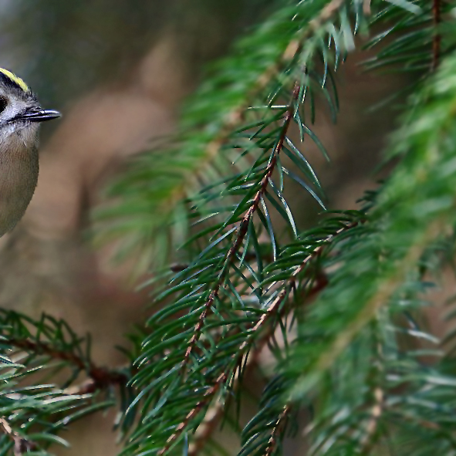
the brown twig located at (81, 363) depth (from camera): 27 cm
